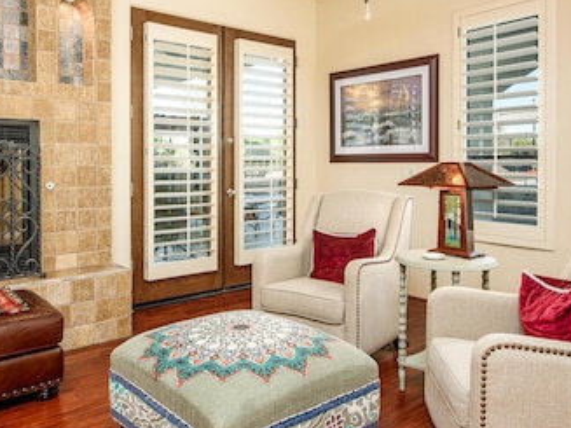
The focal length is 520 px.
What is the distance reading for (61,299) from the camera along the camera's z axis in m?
3.28

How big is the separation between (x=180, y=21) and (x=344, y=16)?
1702mm

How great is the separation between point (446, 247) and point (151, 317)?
2294 mm

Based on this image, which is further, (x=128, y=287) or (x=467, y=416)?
(x=128, y=287)

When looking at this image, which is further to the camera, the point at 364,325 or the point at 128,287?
the point at 128,287

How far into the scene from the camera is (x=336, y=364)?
2048 mm

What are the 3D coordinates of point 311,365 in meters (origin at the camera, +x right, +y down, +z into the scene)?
(0.09, 0.55, 1.99)

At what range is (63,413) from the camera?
2.55m

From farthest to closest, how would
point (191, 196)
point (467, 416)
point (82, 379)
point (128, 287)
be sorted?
point (191, 196), point (128, 287), point (82, 379), point (467, 416)

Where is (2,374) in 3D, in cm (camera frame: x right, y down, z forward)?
(-134, 75, 248)

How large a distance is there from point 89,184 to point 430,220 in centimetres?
272

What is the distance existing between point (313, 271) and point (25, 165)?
198cm

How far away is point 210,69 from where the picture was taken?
14.4 feet

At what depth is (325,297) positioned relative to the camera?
3.00 metres

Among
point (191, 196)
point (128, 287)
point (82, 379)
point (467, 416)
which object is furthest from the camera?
point (191, 196)

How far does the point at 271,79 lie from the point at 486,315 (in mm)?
3267

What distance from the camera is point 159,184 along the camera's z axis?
13.7 ft

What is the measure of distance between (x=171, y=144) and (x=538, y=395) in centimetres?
324

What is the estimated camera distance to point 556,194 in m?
3.66

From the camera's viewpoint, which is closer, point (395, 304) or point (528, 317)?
point (528, 317)

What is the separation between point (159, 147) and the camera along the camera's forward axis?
163 inches

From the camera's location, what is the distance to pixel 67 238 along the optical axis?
351cm

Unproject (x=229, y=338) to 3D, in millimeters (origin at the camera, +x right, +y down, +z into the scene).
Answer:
(-228, 481, 2114)
